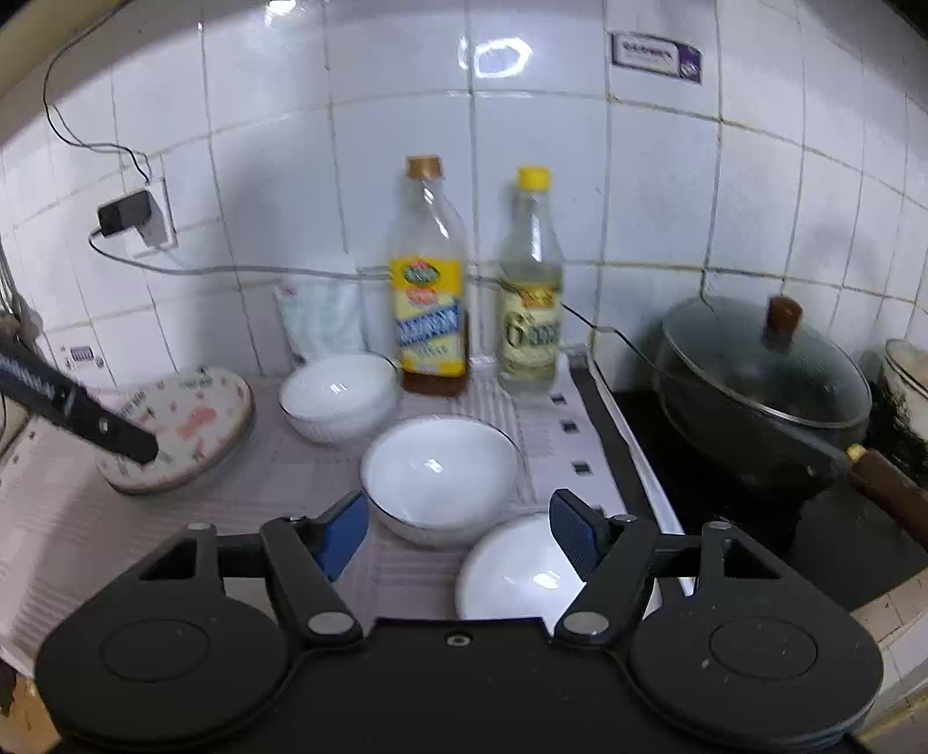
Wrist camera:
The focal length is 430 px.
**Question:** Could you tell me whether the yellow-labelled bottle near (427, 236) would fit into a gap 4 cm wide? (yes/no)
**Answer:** No

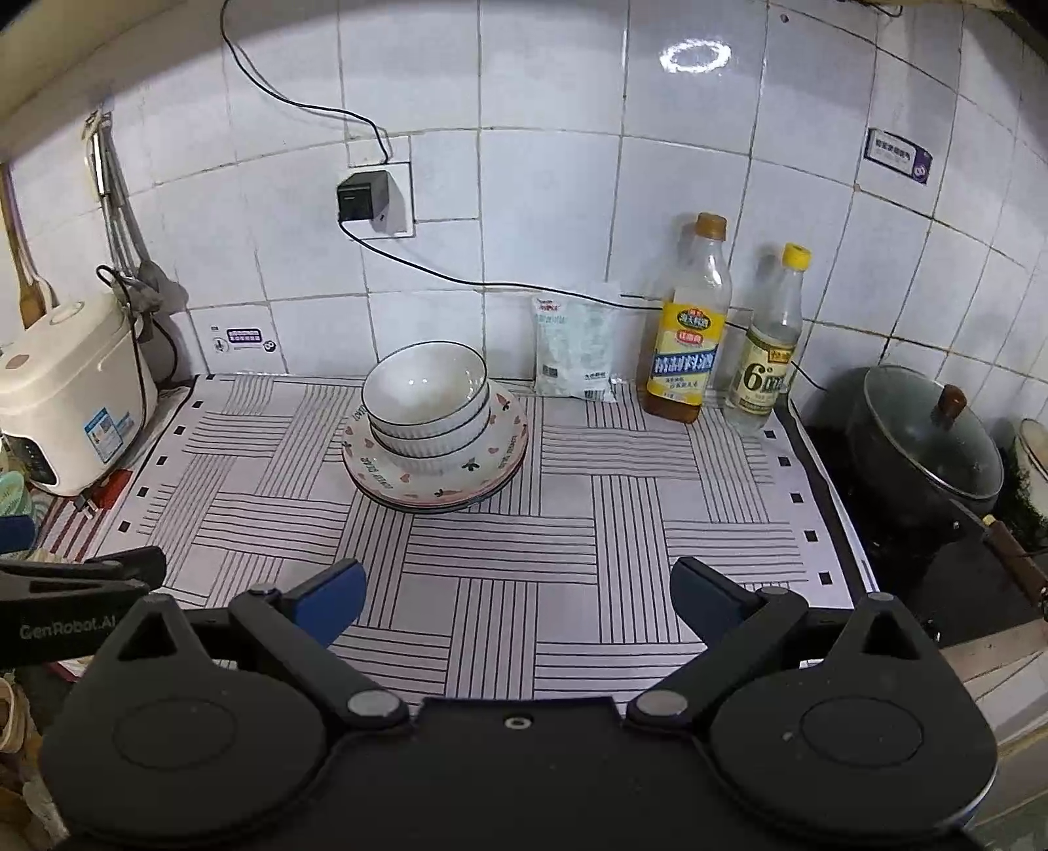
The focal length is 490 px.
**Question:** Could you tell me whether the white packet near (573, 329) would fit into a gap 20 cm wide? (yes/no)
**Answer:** Yes

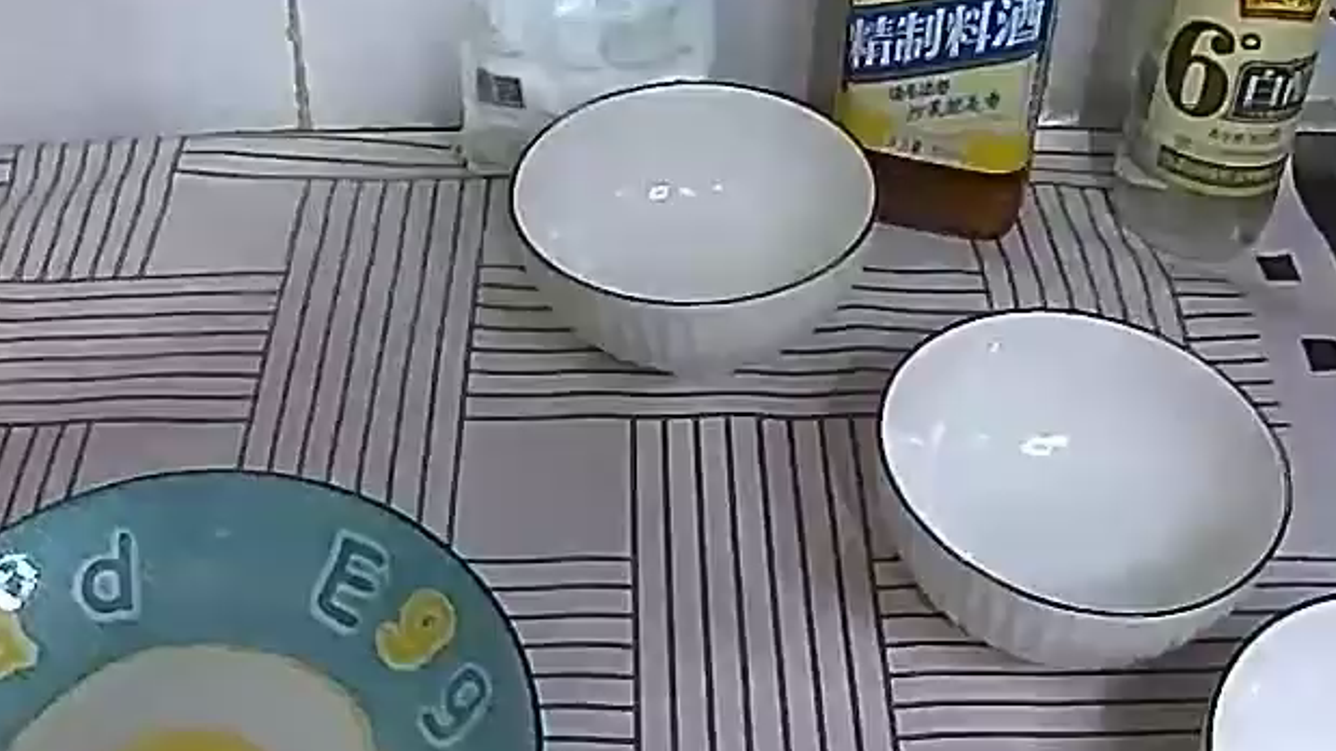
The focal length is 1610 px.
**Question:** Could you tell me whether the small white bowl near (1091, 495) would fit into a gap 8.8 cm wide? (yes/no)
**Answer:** No

